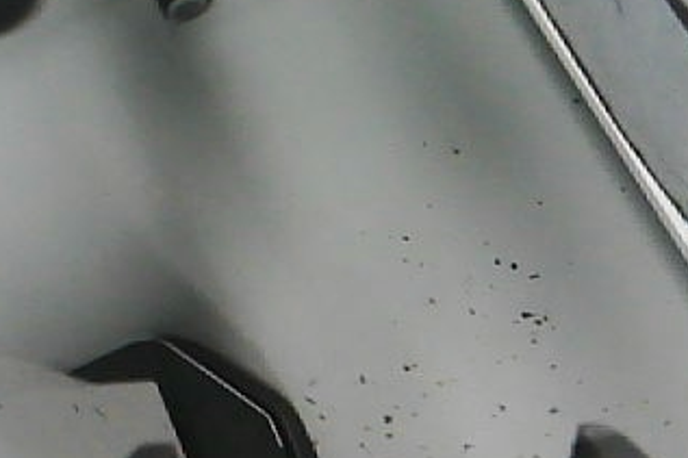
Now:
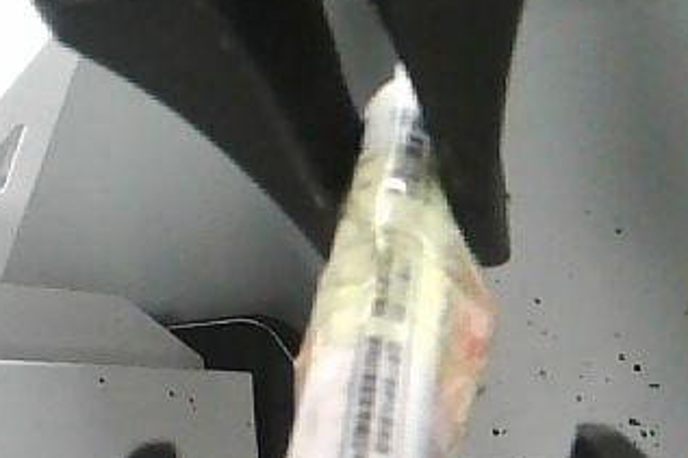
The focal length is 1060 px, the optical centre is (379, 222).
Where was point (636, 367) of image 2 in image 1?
[514, 266]
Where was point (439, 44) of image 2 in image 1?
moved
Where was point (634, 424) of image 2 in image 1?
[528, 316]
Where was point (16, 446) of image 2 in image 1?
out of view
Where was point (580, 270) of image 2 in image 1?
[433, 197]
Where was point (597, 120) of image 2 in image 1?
[404, 60]
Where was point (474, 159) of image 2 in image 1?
moved
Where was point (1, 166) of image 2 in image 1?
out of view
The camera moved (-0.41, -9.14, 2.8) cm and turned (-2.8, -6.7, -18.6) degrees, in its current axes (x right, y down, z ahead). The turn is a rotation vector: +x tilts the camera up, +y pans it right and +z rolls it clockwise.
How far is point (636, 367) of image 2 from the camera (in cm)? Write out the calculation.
Match in image 1: (514, 266)
Lens distortion: small
Corrected for the turn = (514, 266) rotated by (2.8, 6.7, 18.6) degrees = (627, 277)
Shift in y = 277 - 367 = -90 px
Pixels from centre = 277 - 222 = 55 px
Depth = (focal length * move down - pixels from centre * move ahead) / shift = (1060 * (-9.14) - 55 * 2.8) / (-90) = (-9688.4 - 154) / (-90) = -9842.4 / (-90) = 109.4 cm
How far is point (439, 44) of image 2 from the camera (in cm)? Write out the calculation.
Match in image 1: it moved, so can't triangulate
Depth: about 12.4 cm
